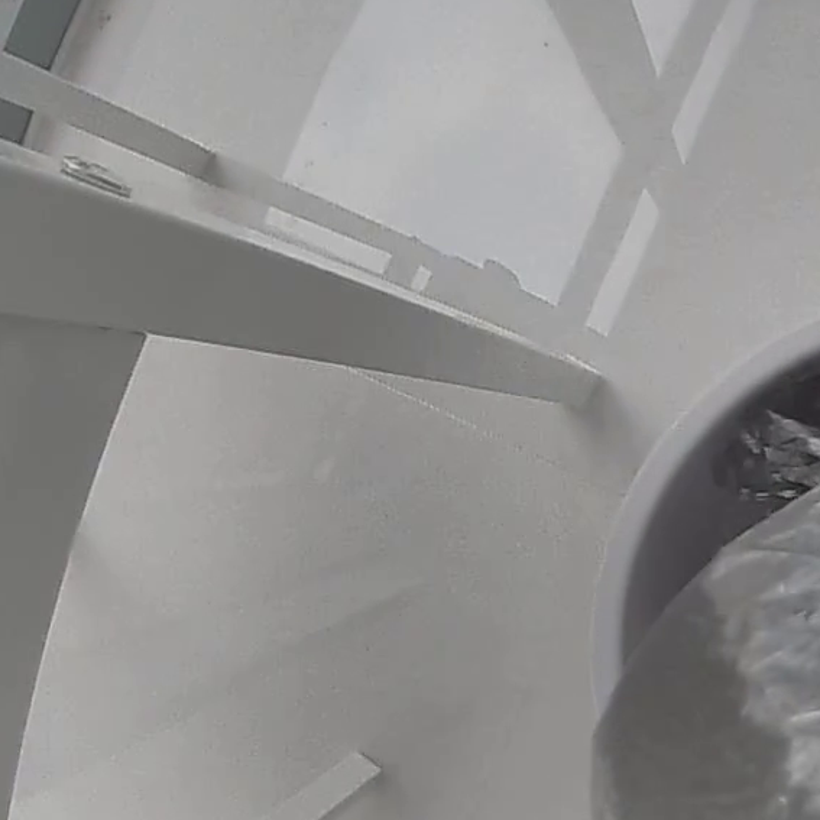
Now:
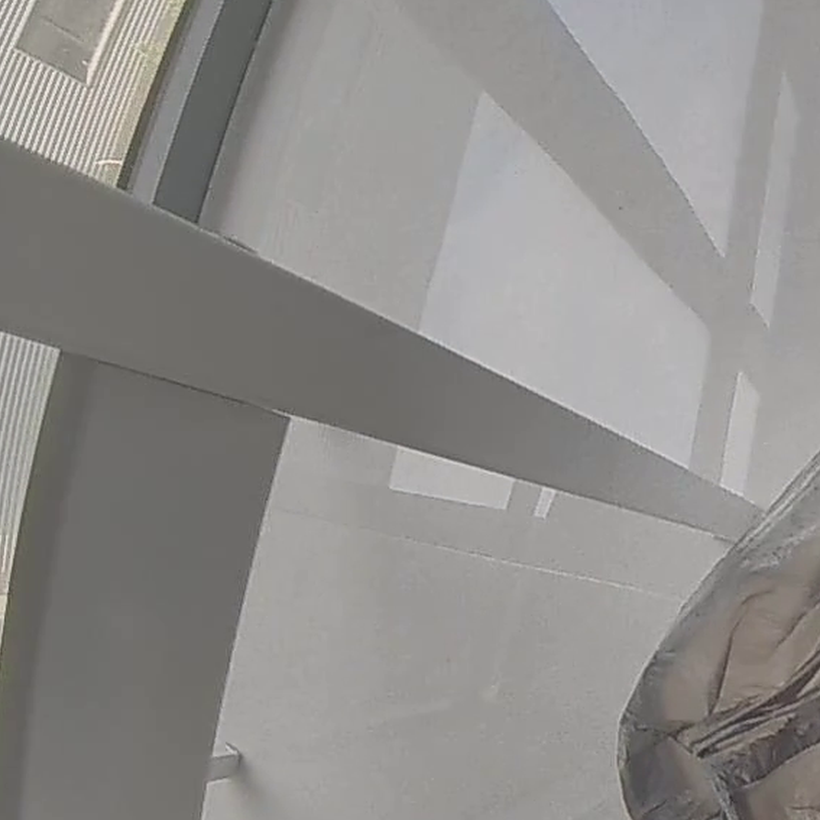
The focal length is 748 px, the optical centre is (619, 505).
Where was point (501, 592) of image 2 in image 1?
[344, 400]
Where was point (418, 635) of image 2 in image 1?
[259, 426]
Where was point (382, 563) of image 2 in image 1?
[235, 347]
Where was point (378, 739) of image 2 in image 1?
[205, 518]
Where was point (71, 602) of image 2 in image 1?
out of view
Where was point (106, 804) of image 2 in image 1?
out of view
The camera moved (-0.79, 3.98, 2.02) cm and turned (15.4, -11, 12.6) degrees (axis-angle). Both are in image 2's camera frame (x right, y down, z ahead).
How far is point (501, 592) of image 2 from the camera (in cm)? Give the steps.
Match in image 1: (344, 400)
Lens distortion: too large to triangulate
Depth by eye ≈ 51.2 cm
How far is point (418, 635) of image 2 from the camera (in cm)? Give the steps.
Match in image 1: (259, 426)
Lens distortion: too large to triangulate
Depth by eye ≈ 53.3 cm
